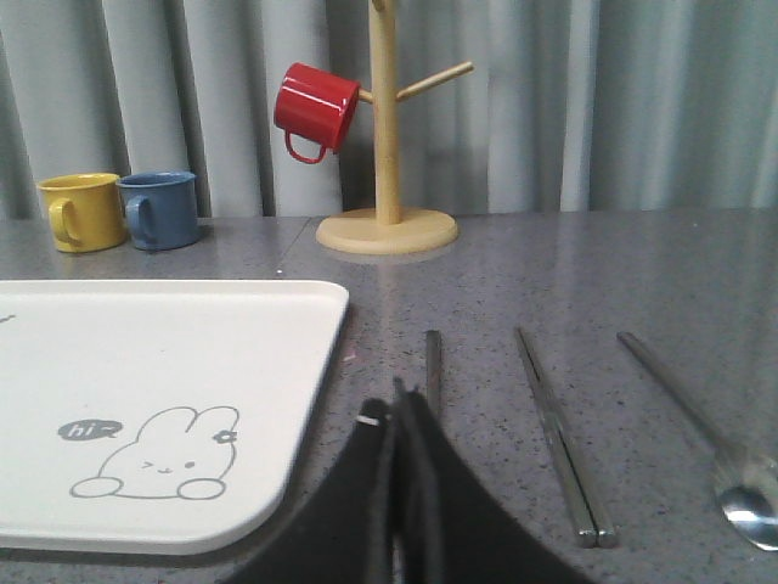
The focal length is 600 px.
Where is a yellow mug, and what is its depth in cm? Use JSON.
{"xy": [82, 201], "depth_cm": 58.5}
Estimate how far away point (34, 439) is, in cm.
29.7
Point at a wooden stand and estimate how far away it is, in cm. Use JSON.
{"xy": [384, 230], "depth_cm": 61.1}
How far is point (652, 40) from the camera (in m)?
0.643
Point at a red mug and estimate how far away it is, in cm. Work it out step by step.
Position in the image: (317, 100)
Edges: (276, 103), (348, 128)
Size in pixels = sqrt((348 - 276)**2 + (128 - 103)**2) = 76 px
Actual size ~ 7.2 cm
Distance from the camera = focal length * actual size / size in pixels = 600 * 7.2 / 76 = 56.8 cm
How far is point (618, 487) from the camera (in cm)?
25.5
